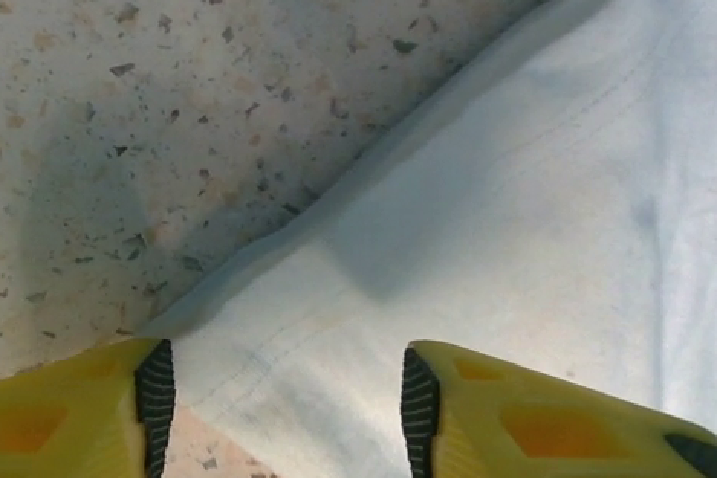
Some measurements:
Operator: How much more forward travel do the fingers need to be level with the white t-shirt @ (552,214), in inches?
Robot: 1.3
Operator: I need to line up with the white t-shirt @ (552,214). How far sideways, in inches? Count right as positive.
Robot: 2.1
